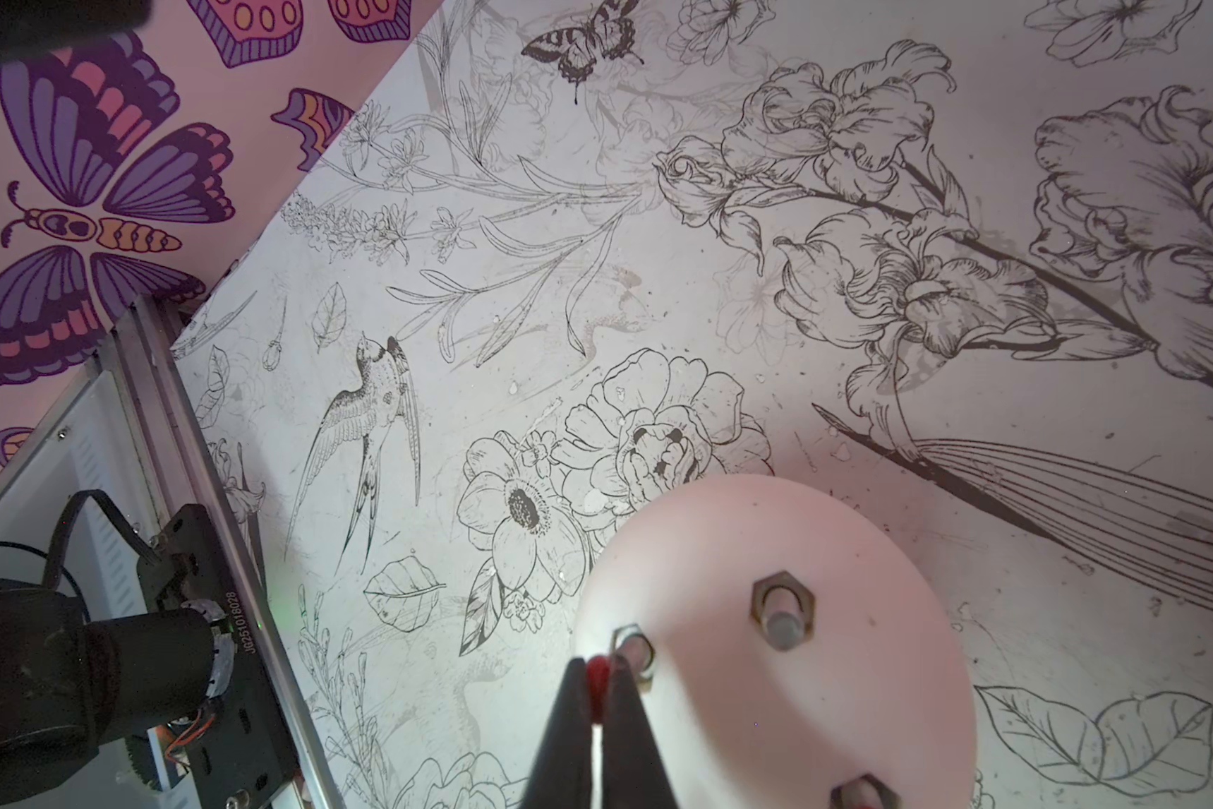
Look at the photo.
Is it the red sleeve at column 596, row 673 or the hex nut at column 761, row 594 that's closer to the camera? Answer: The closer one is the red sleeve.
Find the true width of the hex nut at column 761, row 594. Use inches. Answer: Around 0.6 inches, I'd say.
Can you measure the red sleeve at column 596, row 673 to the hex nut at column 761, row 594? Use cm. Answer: 4.6 centimetres or so.
